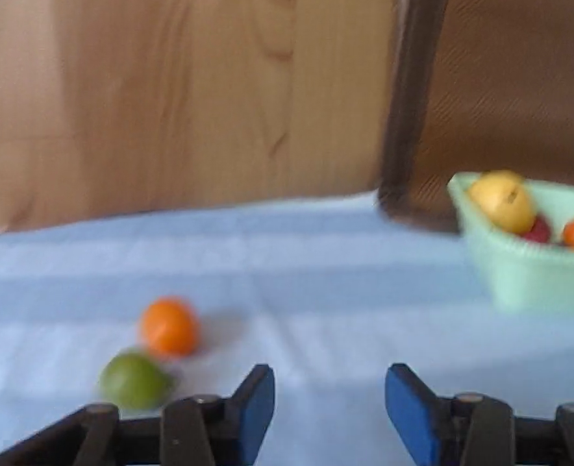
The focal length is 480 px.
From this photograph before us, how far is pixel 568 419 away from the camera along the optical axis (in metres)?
0.081

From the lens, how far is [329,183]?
0.473 meters

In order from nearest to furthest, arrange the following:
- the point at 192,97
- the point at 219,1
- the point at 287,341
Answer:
the point at 287,341 < the point at 219,1 < the point at 192,97

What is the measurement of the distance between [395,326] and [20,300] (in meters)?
0.241

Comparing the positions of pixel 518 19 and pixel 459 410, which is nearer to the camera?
pixel 459 410

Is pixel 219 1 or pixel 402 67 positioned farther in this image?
pixel 402 67

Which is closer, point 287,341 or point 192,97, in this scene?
point 287,341

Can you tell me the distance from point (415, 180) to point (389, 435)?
32.1 cm

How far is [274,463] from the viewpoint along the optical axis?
18.6 centimetres

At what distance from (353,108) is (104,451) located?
16.03 inches

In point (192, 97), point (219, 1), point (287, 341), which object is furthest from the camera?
point (192, 97)

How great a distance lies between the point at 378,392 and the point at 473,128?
331 mm

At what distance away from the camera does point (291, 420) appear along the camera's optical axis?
20.9 centimetres

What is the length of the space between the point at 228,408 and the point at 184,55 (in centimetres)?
34.6

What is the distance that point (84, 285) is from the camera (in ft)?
1.007

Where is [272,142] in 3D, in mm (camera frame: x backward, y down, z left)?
(-440, -83, 14)

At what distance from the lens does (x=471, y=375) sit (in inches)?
9.44

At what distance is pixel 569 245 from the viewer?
38.0cm

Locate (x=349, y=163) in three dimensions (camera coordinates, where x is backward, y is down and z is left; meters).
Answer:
(-0.467, -0.068, -0.060)

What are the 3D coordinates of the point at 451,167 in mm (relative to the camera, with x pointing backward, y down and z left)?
(-475, -69, -168)

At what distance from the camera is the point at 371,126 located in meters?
0.453

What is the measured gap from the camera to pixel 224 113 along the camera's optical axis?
1.371 feet

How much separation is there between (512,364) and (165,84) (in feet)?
1.120
